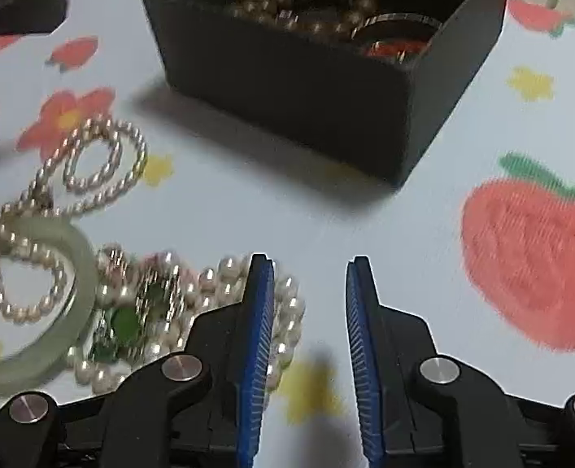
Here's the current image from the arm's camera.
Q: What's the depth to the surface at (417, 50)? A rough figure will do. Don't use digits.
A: twenty-three centimetres
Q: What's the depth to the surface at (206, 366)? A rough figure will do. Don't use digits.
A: eight centimetres
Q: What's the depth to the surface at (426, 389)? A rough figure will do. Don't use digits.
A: eight centimetres
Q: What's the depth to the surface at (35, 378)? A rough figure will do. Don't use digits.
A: fifteen centimetres
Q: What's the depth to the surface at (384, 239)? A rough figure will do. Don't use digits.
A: seventeen centimetres
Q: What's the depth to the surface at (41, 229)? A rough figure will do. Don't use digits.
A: nineteen centimetres
